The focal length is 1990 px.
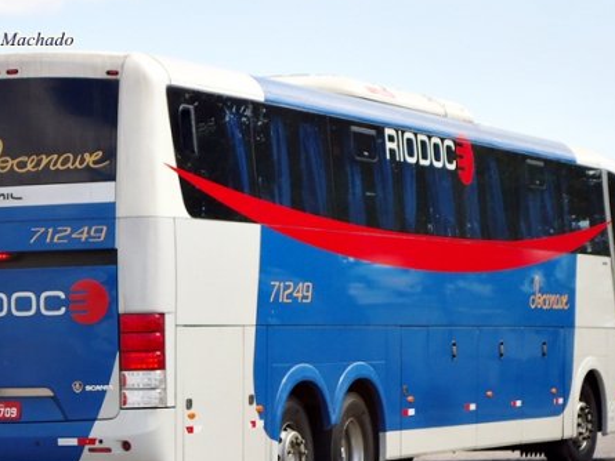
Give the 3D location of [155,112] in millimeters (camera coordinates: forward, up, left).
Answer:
(13583, 807, 1038)

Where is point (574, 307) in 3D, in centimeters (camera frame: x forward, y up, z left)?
(2174, -84, -290)

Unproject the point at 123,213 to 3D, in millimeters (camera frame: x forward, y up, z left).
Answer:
(13455, 117, 1245)

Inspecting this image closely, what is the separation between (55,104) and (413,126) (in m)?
4.99

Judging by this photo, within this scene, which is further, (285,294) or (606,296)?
(606,296)

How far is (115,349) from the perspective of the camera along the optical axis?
13.4 m

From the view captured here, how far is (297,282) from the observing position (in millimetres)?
15466

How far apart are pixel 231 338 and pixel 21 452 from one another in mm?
1832

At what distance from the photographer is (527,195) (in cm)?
2043

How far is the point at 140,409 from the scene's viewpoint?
43.8 ft

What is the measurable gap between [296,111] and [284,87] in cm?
21

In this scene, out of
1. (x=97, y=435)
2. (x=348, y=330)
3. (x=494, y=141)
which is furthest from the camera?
(x=494, y=141)

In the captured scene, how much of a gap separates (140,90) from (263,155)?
5.78 ft

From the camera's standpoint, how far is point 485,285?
63.2 feet

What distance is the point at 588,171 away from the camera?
2236 centimetres

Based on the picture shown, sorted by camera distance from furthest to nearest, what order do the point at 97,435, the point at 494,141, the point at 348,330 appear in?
the point at 494,141 > the point at 348,330 > the point at 97,435

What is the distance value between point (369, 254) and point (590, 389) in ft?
21.0

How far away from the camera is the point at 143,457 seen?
1328cm

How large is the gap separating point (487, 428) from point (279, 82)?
501 cm

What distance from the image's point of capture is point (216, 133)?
1437 centimetres

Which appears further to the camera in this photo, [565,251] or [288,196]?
[565,251]

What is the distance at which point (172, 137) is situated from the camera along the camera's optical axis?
13739 mm

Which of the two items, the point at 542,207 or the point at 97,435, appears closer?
the point at 97,435
